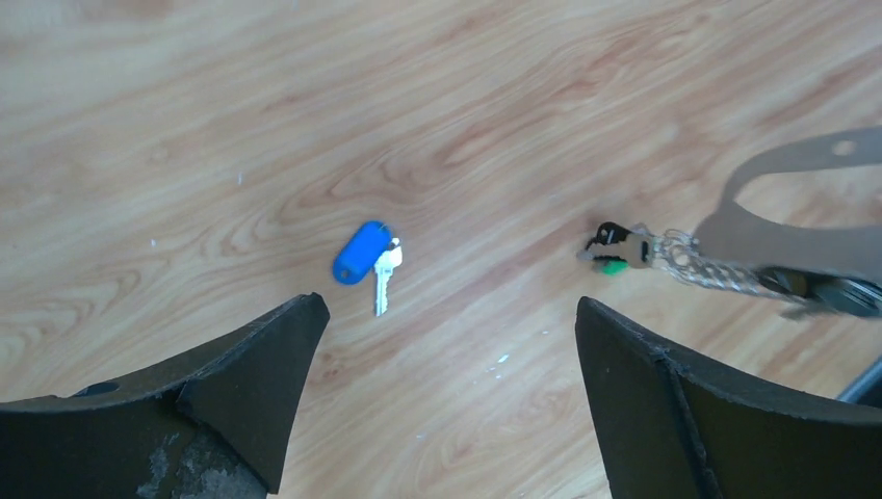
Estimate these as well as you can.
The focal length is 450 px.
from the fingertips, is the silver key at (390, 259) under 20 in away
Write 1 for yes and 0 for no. 1
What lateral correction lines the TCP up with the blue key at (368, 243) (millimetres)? left: 53 mm
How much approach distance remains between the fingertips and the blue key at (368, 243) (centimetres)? roughly 11 cm
